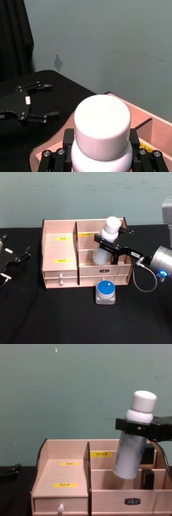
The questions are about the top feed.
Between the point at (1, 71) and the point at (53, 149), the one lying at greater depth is the point at (1, 71).
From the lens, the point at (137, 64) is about 0.536 m away.
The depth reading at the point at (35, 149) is 0.357 m.
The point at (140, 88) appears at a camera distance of 0.557 m.
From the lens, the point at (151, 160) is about 0.140 m away.
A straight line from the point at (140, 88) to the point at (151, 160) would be 0.432 m long.
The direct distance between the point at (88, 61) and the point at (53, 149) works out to 0.397 m.
